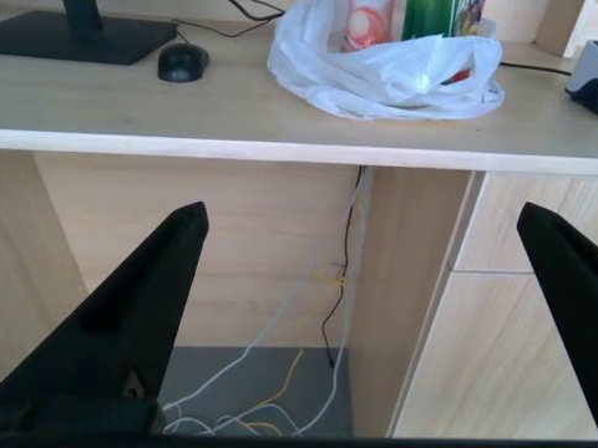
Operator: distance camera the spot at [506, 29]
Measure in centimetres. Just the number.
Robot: 75.5
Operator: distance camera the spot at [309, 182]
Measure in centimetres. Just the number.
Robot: 93.1
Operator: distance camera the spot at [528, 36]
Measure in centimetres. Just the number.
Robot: 76.1
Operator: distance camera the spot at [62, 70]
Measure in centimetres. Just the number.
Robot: 50.1
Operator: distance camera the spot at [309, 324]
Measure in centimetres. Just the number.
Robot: 122.5
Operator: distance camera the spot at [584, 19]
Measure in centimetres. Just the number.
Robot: 64.4
